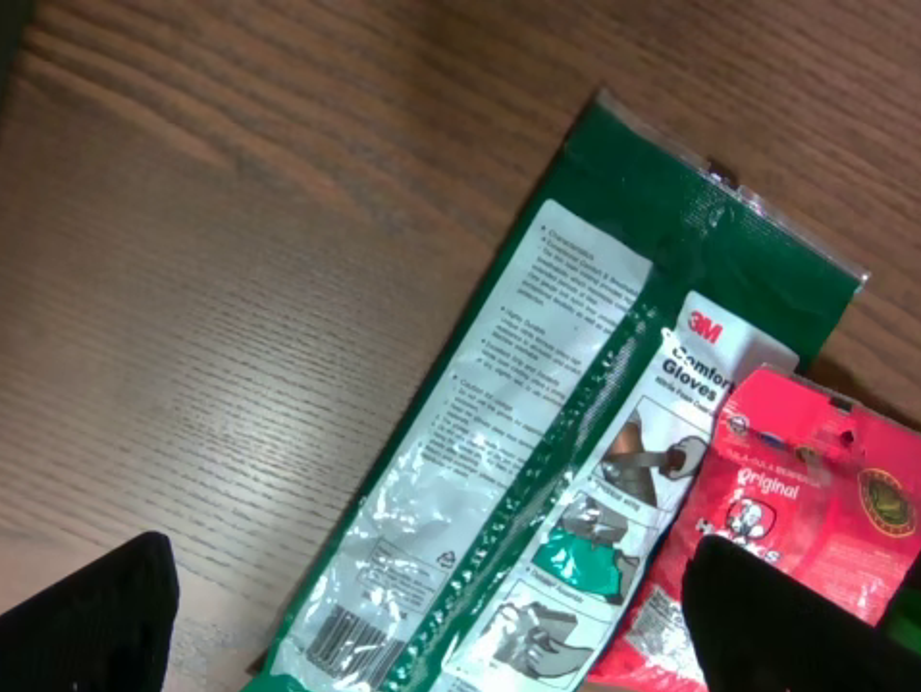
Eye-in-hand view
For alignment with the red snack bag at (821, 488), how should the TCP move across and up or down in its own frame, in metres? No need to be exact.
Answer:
right: 0.16 metres, down: 0.09 metres
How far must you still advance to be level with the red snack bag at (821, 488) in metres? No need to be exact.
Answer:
around 0.13 metres
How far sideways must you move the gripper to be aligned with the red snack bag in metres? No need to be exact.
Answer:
right: 0.16 metres
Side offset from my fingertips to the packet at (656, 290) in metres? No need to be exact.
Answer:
right: 0.09 metres
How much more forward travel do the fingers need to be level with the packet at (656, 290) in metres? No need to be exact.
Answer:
around 0.17 metres
